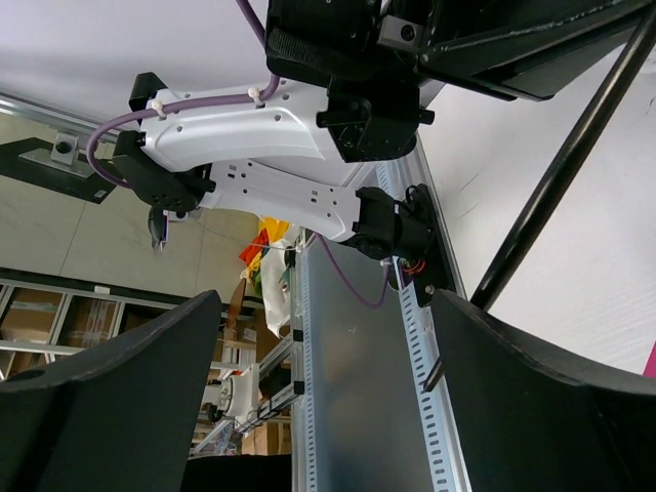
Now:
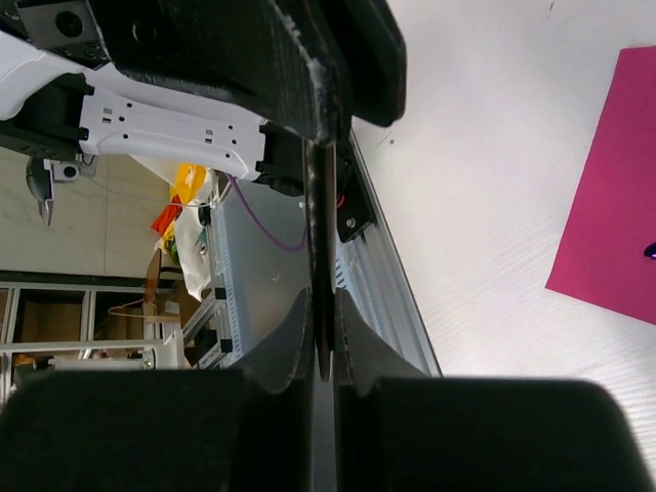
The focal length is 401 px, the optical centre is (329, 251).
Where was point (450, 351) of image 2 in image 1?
hidden
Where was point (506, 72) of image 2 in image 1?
[600, 161]
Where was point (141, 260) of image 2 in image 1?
[227, 286]
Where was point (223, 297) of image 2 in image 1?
[300, 340]
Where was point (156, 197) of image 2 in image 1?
[246, 229]
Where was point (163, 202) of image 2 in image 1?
[252, 234]
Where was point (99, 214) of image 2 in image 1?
[197, 242]
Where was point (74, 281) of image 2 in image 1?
[169, 300]
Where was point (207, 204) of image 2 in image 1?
[293, 248]
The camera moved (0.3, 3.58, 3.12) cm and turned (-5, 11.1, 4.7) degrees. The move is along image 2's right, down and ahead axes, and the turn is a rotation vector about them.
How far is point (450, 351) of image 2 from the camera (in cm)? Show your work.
In image 1: hidden, so can't triangulate
Depth: about 42.1 cm
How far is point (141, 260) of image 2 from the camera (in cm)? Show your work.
In image 1: (227, 286)
Lens distortion: small
Without the rotation = (227, 286) rotated by (5, -11.1, -4.7) degrees = (142, 264)
Disparity in y = 264 - 260 = 4 px, too small to triangulate
Depth: about 267.4 cm
